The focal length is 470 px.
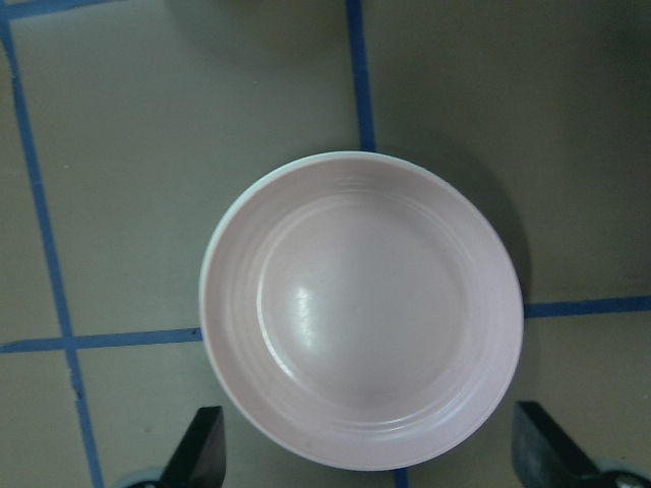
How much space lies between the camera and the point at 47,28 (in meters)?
0.33

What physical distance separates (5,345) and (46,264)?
0.08 metres

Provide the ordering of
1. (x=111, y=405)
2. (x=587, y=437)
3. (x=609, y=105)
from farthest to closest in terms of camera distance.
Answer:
(x=111, y=405) → (x=587, y=437) → (x=609, y=105)

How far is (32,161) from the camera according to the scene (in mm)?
343

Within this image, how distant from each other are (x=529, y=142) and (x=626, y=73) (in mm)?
69

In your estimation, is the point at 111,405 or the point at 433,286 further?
the point at 111,405

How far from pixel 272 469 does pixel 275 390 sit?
0.07 meters

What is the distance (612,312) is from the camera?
31.0 centimetres

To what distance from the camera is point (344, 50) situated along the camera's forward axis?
1.002ft

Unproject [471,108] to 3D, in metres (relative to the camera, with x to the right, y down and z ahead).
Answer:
(0.091, -0.088, 0.301)

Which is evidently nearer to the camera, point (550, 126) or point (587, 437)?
point (550, 126)

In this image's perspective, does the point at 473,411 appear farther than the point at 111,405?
No

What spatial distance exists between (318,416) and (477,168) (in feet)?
0.66

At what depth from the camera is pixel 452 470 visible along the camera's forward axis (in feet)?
1.12

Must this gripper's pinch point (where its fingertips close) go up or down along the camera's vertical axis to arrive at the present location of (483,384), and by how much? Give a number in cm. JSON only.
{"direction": "down", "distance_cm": 3.2}

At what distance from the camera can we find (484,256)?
0.29 meters

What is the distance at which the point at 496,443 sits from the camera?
33.4cm

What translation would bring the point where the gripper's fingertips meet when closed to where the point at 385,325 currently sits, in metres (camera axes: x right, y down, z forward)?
(0.026, -0.003, 0.162)

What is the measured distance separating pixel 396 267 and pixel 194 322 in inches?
6.02

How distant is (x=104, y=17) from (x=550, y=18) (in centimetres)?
29.2

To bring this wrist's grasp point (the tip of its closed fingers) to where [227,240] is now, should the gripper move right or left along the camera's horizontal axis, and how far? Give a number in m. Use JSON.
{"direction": "left", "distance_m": 0.079}

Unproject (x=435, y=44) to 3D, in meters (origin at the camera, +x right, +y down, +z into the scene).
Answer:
(0.068, -0.128, 0.298)

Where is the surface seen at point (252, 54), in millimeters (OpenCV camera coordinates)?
(-50, -127, 313)

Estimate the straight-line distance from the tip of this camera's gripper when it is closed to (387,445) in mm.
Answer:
179

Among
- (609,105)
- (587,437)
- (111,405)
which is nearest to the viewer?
(609,105)

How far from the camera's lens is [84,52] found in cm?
32.6

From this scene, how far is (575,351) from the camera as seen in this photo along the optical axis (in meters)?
0.32
